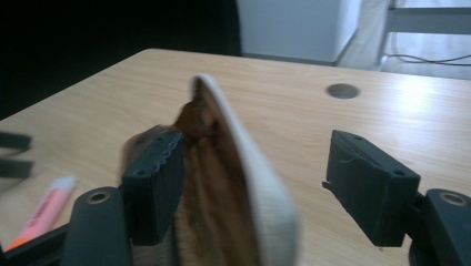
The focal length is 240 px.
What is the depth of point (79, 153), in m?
0.347
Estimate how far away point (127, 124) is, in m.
0.390
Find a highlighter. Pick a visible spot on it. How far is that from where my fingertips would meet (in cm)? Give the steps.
Where the fingertips would meet: at (254, 146), depth ≈ 11.2 cm
Highlighter: at (49, 207), depth ≈ 25.7 cm
Forward = object depth - fingertip depth = 25.7 - 11.2 = 14.5 cm
Right of the fingertips ≈ -20.8 cm
Down from the fingertips ≈ 7.4 cm
Straight-line distance = √(forward² + right² + down²) = √(14.5² + (-20.8)² + 7.4²) = 26.4 cm
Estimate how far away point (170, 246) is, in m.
0.159
